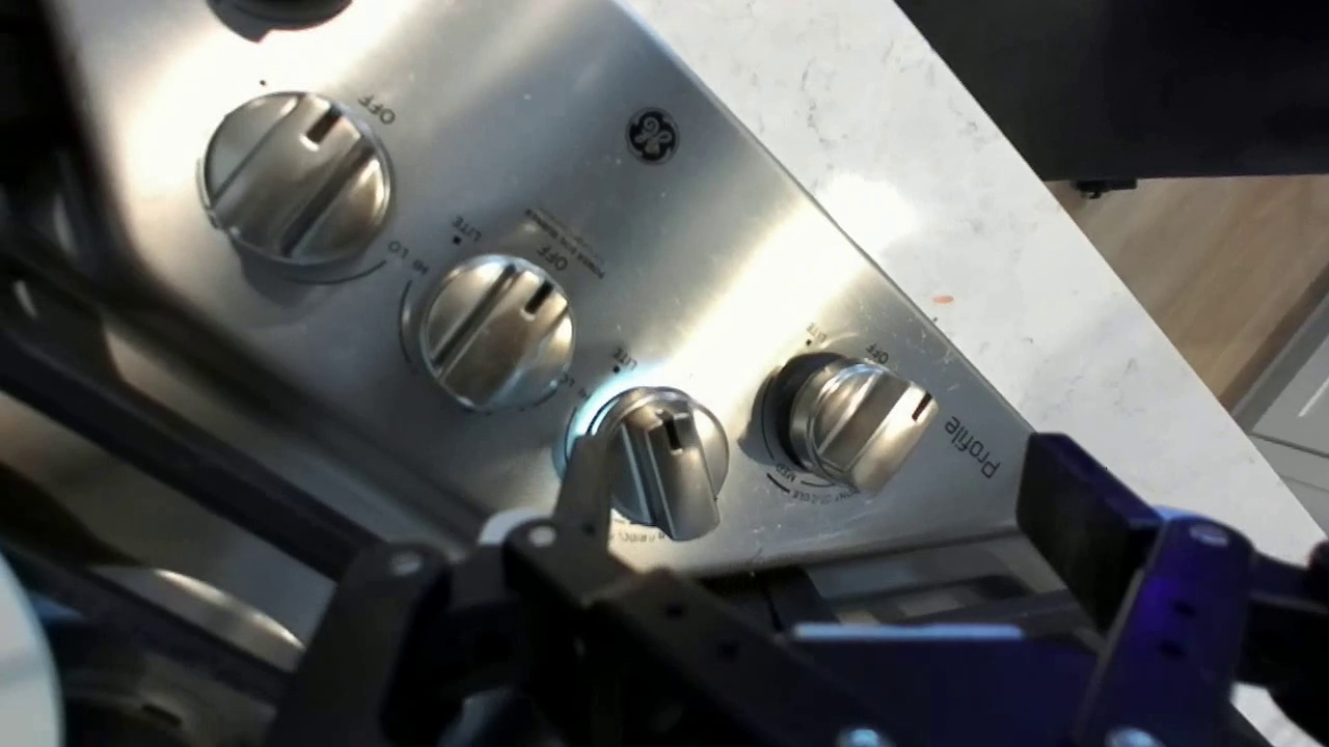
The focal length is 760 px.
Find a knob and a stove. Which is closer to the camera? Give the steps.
Knob: pixel (293, 162), depth ≈ 16.9 cm
Stove: pixel (459, 255), depth ≈ 22.3 cm
Depths: 16.9 < 22.3
Closer to the camera: knob
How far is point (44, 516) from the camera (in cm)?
23.9
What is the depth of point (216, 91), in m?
0.197
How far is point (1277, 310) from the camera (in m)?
1.734
